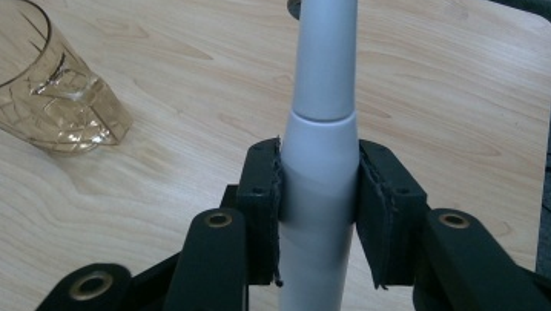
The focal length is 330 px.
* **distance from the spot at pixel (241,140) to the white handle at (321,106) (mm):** 213
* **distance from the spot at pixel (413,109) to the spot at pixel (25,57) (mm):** 325
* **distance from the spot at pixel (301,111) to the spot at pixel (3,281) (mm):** 281
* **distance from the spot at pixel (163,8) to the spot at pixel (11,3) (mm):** 145
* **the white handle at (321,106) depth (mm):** 79
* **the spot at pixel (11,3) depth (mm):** 223
